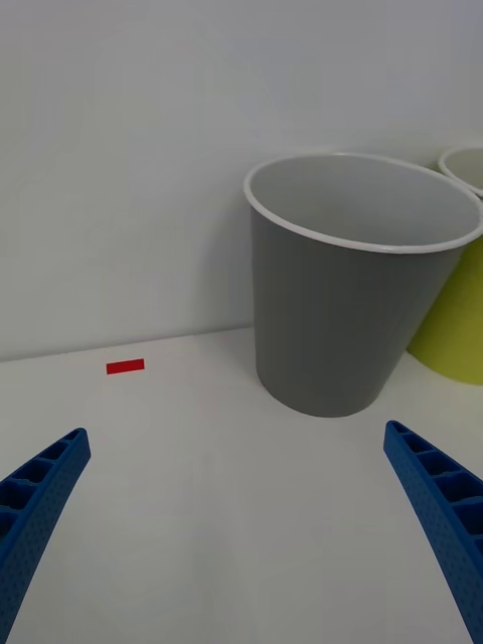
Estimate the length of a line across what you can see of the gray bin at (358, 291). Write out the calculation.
Real size ≈ 27.0 cm
Edges: (360, 155), (376, 396)
Size in pixels = √((376 − 360)² + (396 − 155)²) = 242 px
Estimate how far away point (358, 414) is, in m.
0.457
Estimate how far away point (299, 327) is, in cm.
36.9
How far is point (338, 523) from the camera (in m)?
0.355
